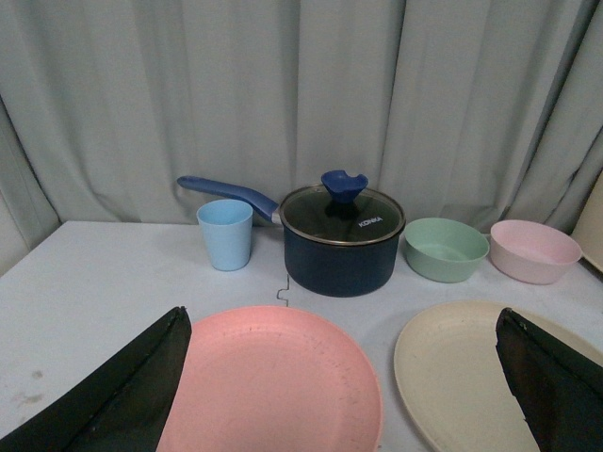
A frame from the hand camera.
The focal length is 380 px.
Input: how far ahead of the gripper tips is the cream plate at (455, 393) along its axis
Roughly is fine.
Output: roughly 16 centimetres
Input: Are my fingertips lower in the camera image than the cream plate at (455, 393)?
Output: no
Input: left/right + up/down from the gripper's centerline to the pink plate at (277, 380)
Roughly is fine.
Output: 3 centimetres left and 26 centimetres down
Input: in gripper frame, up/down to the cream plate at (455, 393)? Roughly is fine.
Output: 26 centimetres down
